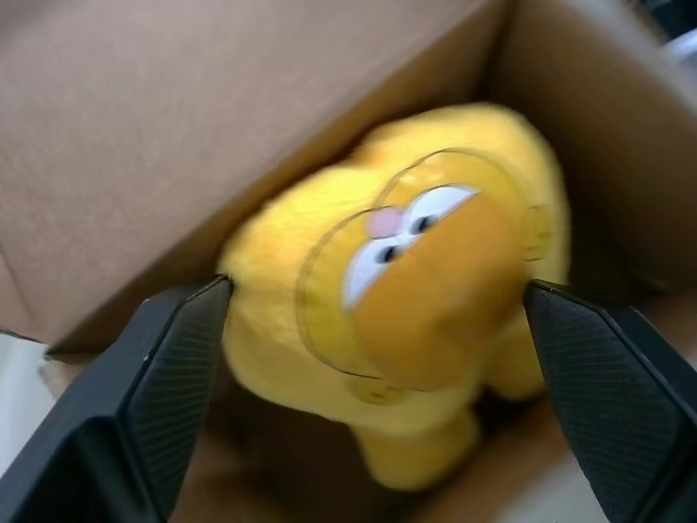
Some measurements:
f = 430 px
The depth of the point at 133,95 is 11 cm.
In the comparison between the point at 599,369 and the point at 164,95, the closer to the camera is the point at 599,369.
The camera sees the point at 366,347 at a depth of 10 cm.
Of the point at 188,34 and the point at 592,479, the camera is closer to the point at 592,479.
